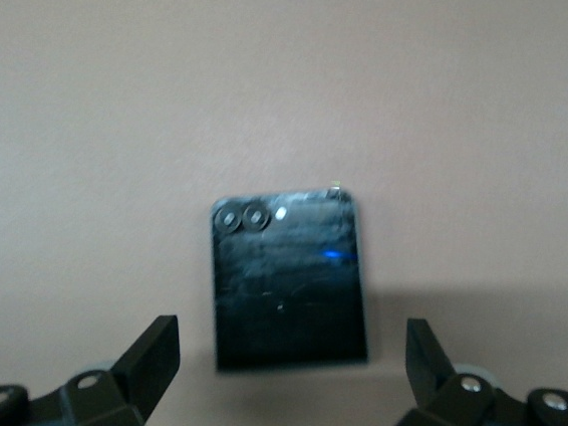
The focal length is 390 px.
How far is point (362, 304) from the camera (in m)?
0.19
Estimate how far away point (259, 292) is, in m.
0.19
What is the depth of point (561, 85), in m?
0.21
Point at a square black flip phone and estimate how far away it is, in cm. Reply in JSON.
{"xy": [289, 300], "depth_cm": 18.8}
